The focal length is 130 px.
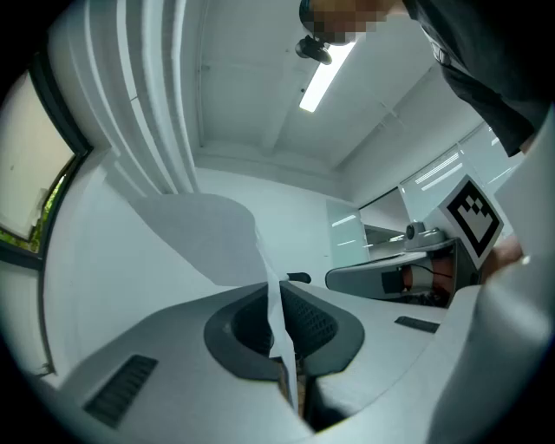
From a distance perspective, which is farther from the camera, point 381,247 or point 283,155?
point 381,247

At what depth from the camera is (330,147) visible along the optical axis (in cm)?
249.3

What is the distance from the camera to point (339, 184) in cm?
285.4

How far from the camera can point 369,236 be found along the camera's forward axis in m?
3.376

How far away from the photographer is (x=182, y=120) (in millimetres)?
684

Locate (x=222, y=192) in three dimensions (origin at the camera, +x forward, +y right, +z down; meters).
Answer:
(1.746, -0.805, -0.410)

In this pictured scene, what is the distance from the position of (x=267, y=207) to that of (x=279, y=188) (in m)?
0.418

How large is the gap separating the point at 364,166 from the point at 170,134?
3195 millimetres

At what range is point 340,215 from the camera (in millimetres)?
2253

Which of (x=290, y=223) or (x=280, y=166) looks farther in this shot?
(x=280, y=166)

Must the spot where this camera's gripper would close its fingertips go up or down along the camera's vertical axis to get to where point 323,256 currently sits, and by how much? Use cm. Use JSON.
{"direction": "down", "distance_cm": 48.2}

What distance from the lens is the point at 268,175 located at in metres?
2.274

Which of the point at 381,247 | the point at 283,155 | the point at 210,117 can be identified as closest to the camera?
the point at 210,117

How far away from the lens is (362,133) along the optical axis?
2.098 meters

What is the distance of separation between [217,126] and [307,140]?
1.746 meters

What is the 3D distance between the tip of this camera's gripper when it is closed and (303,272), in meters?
1.630

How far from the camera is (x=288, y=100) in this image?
152.3 centimetres

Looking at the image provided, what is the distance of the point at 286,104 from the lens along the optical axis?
158.6 cm

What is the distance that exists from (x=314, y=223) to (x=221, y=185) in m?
1.527

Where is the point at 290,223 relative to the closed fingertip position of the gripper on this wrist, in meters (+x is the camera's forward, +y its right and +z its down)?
(1.798, 0.162, -0.019)

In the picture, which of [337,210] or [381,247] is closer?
[337,210]

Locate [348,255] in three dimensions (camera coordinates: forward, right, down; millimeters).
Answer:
(1991, 1140, 572)

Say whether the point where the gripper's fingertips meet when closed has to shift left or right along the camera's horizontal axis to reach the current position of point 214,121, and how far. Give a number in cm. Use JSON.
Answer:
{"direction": "left", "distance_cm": 113.9}

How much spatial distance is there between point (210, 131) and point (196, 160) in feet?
2.152

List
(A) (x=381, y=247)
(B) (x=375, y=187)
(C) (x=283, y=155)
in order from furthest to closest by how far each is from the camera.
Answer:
(A) (x=381, y=247)
(C) (x=283, y=155)
(B) (x=375, y=187)

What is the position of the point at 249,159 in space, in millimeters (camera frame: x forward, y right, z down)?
(2253, -554, -1143)

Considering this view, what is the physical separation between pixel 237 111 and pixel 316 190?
6.709 feet
